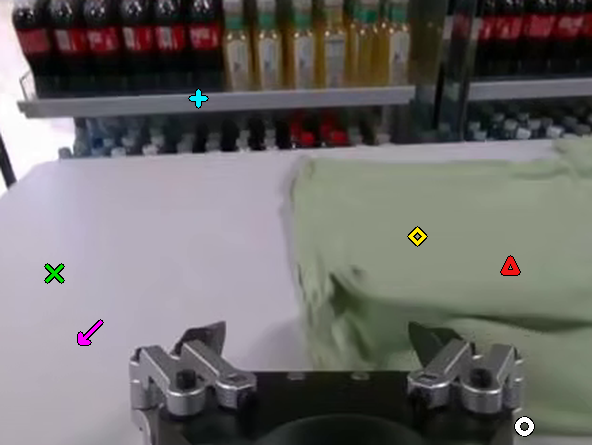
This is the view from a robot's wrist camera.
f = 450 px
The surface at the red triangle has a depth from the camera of 0.331 m.
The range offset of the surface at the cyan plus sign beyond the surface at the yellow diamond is 0.618 m.
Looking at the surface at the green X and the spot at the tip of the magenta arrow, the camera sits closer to the spot at the tip of the magenta arrow.
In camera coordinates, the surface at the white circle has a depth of 0.215 m.
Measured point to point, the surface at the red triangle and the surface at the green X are 0.338 m apart.
